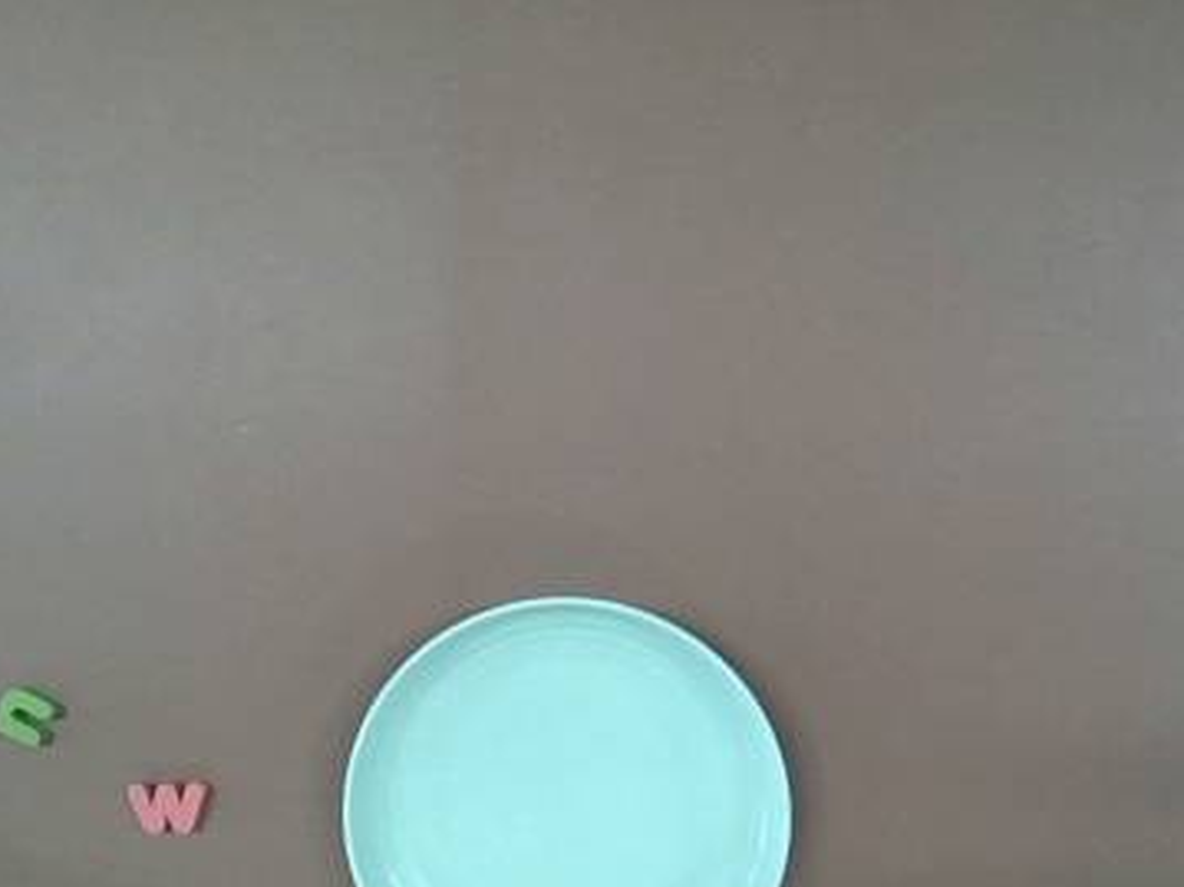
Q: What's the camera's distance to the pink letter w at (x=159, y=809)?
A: About 59.5 cm.
